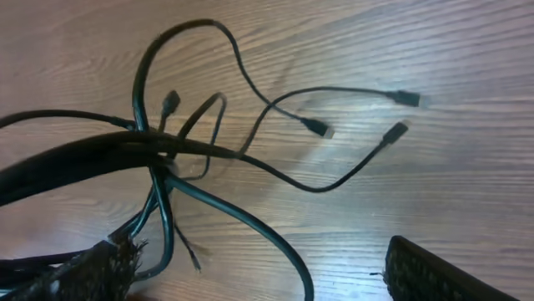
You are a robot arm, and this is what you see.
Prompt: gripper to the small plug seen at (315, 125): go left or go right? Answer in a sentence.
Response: In this image, the small plug seen at (315, 125) sits on the gripper's right.

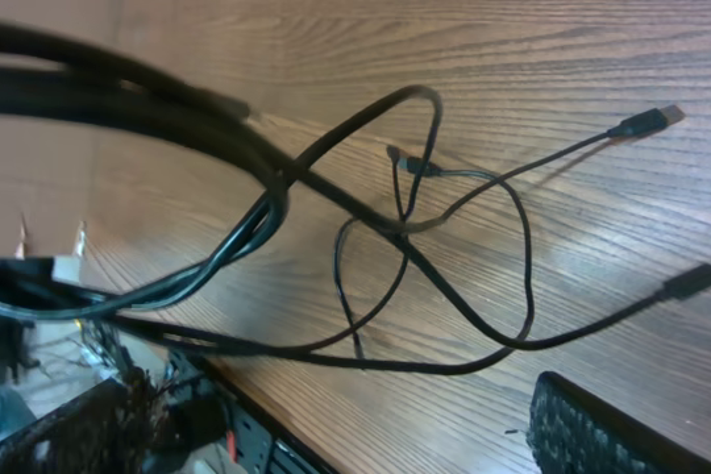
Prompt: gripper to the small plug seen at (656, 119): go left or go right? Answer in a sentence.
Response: In this image, the small plug seen at (656, 119) sits on the gripper's right.

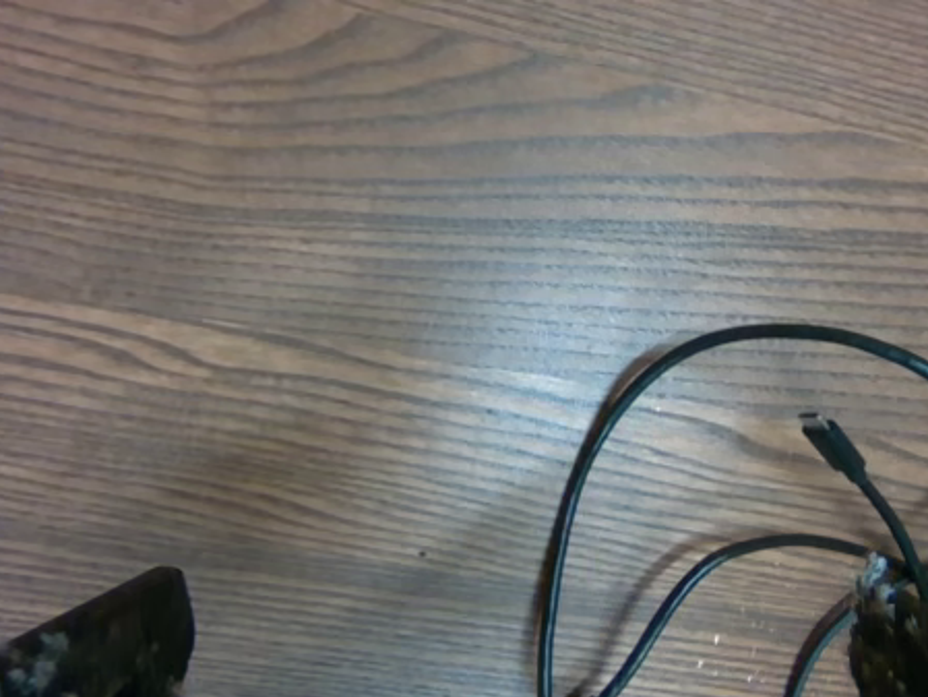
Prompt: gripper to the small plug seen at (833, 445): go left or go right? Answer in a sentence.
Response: In this image, the small plug seen at (833, 445) sits on the gripper's right.

